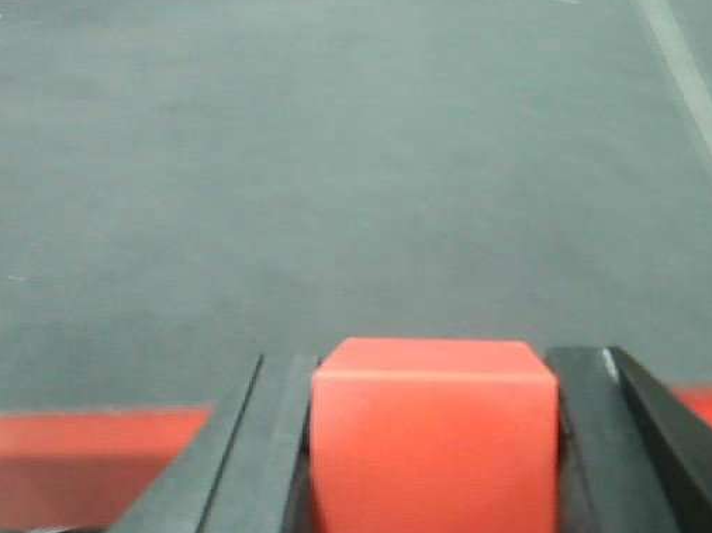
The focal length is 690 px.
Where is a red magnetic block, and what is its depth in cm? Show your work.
Pixel: (432, 433)
Opposite edges: (311, 453), (556, 453)
Size in pixels = 556 - 311 = 245 px
True size: about 3.3 cm
Depth = focal length * true size / size in pixels = 690 * 3.3 / 245 = 9.3 cm
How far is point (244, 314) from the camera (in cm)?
52.8
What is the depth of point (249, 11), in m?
1.051
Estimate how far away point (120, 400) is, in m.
0.427
